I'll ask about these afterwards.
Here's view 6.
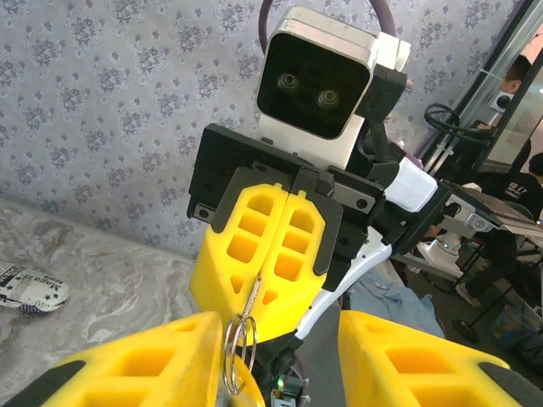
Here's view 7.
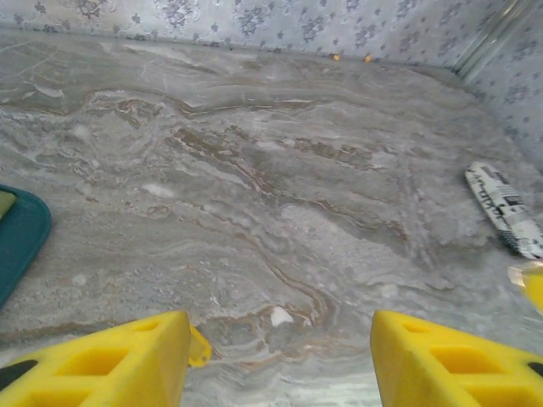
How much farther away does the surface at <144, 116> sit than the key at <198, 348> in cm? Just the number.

13.5

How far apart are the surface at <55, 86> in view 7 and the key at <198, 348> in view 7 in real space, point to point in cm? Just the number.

34.2

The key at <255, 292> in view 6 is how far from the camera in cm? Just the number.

11.7

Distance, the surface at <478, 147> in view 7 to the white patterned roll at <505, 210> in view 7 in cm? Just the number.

18.3

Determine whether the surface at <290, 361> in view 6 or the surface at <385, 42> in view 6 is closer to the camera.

surface at <385, 42> in view 6

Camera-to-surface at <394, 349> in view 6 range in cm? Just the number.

7.0

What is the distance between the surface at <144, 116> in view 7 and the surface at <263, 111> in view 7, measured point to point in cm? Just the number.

16.0

